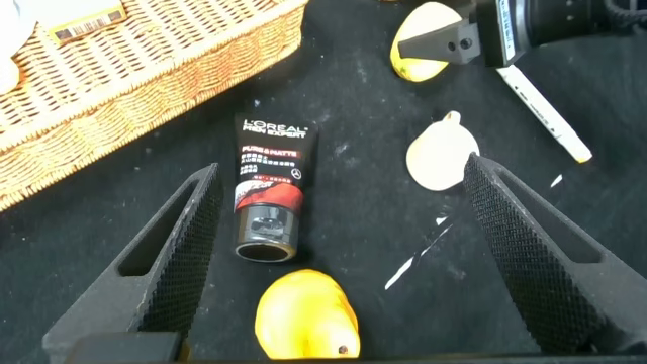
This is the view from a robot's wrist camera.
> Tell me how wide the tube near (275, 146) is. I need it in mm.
51 mm
